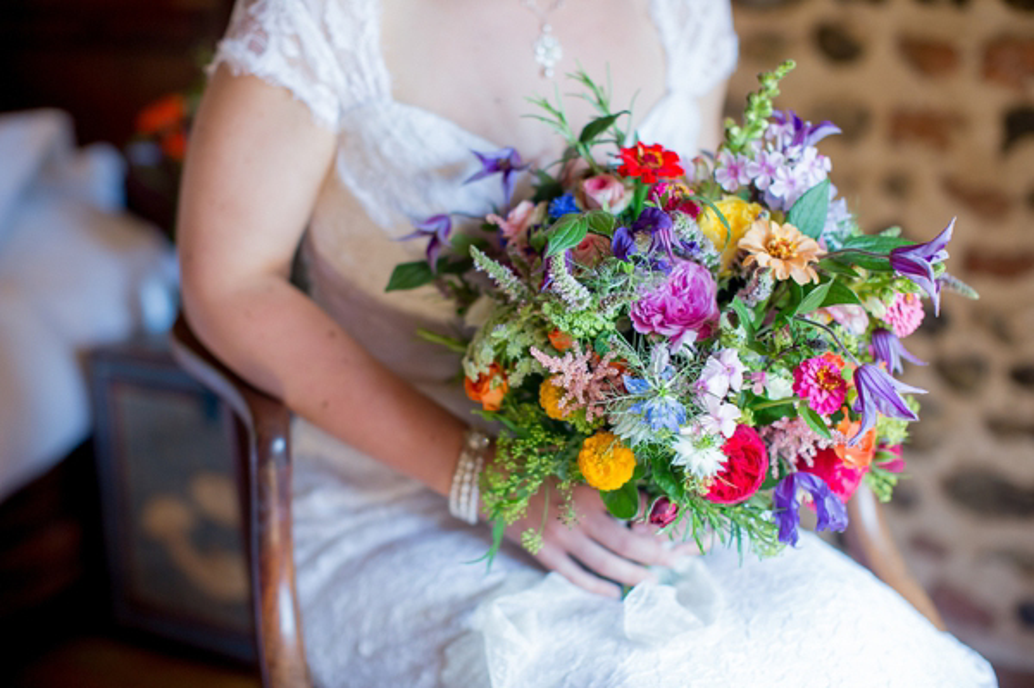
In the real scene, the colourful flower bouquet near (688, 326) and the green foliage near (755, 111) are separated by seventeen centimetres, point to point.
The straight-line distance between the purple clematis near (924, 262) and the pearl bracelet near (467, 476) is thirty-seven centimetres.
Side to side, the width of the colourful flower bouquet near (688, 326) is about thirty-four centimetres.
